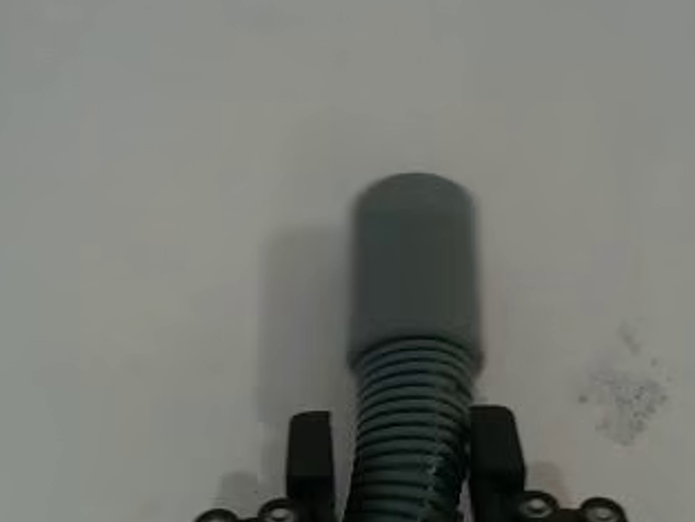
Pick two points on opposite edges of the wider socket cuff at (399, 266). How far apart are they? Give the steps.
True size: about 2.6 cm
Opposite edges: (351, 266), (478, 266)
Size in pixels = 478 - 351 = 127 px
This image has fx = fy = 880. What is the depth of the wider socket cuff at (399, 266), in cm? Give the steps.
Distance from the camera = focal length * true size / size in pixels = 880 * 2.6 / 127 = 18.0 cm
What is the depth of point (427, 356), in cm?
17.4
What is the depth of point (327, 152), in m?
0.197
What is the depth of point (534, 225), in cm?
19.3
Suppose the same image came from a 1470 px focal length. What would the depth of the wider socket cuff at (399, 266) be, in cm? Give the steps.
Distance from the camera = focal length * true size / size in pixels = 1470 * 2.6 / 127 = 30.1 cm
